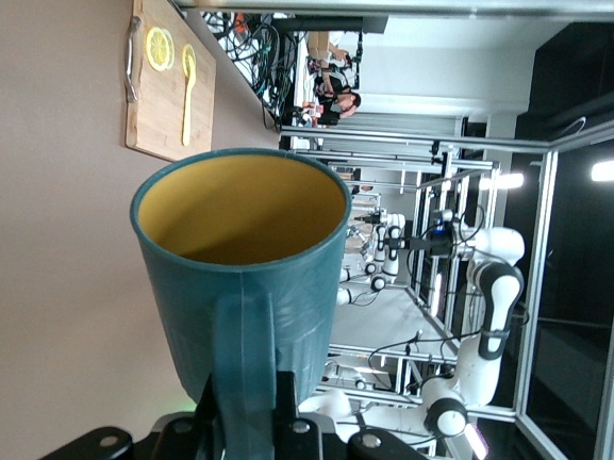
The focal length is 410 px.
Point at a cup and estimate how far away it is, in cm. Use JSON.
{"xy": [243, 277], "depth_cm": 12.2}
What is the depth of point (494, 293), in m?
1.02
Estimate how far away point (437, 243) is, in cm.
112.1
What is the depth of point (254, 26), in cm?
122.6
